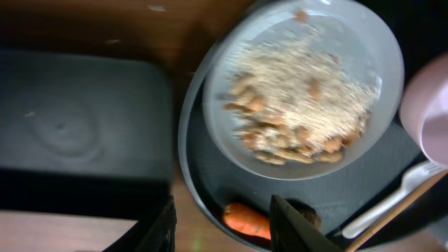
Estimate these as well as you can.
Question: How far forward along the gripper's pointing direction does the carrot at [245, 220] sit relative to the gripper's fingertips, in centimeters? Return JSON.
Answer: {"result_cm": 13}

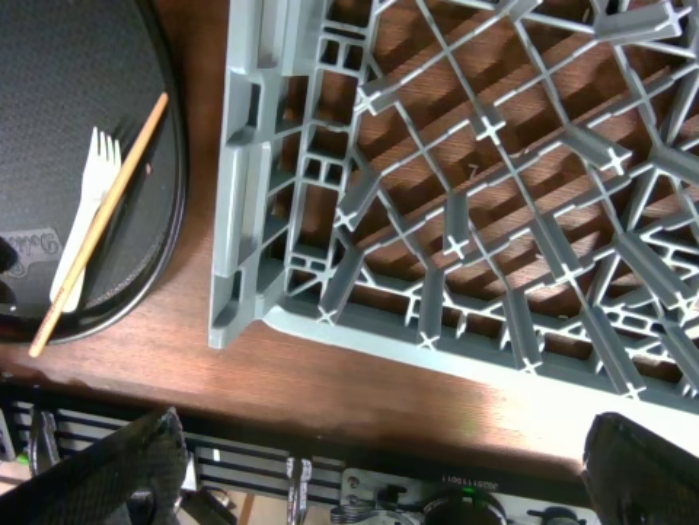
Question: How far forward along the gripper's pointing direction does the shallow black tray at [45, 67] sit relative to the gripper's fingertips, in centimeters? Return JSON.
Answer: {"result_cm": 26}

